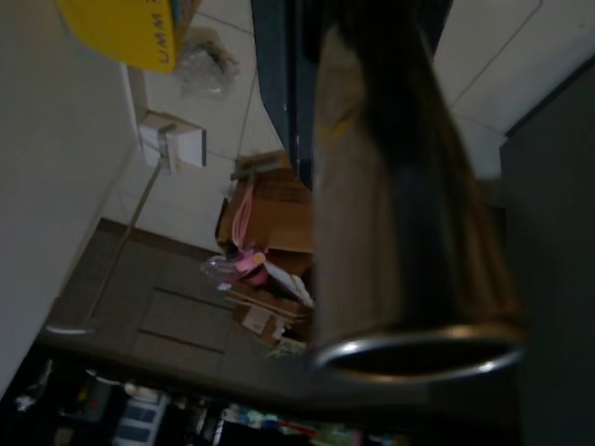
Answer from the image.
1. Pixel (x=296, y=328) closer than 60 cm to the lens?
Nope
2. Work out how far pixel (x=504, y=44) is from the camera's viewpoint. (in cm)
80.8 cm
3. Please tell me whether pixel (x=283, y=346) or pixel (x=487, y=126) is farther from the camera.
Pixel (x=283, y=346)
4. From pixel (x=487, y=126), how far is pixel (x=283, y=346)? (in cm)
104.6 cm
